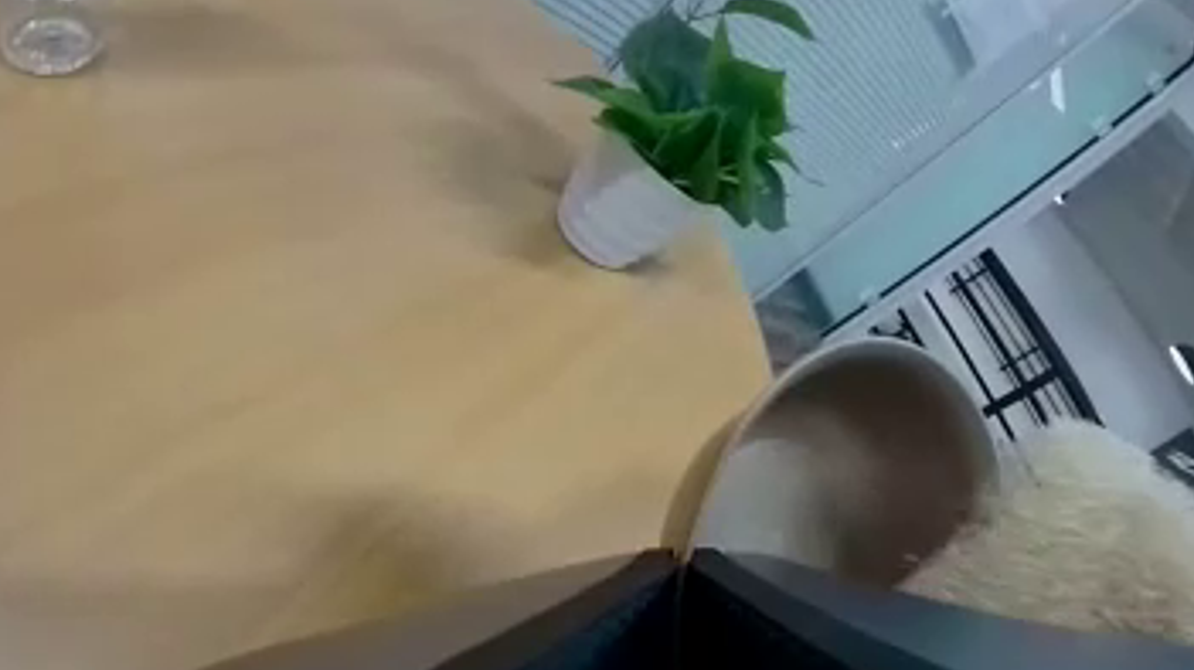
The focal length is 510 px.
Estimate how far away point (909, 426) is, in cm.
14.4
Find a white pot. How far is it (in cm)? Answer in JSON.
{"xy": [624, 212], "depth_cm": 35.3}
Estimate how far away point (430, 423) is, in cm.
23.1
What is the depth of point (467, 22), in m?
0.485
